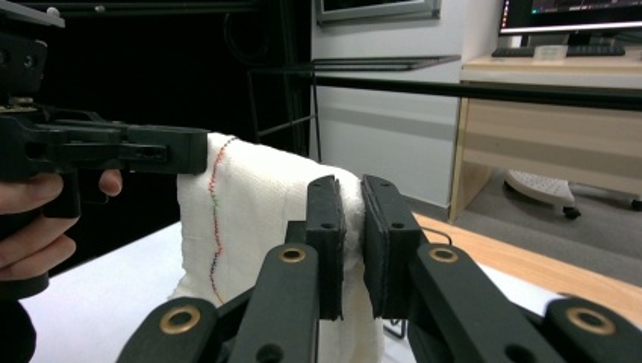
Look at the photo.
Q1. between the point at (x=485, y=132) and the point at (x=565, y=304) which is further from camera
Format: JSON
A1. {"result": "point at (x=485, y=132)"}

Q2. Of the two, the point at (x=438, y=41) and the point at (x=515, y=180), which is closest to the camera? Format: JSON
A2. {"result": "point at (x=438, y=41)"}

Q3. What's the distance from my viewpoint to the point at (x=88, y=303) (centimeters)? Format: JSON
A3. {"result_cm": 42}

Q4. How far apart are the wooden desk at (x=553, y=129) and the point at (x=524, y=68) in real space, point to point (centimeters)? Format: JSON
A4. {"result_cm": 25}

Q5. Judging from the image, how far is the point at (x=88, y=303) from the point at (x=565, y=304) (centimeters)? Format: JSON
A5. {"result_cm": 52}

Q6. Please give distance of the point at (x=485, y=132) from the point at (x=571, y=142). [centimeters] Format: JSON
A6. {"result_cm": 30}

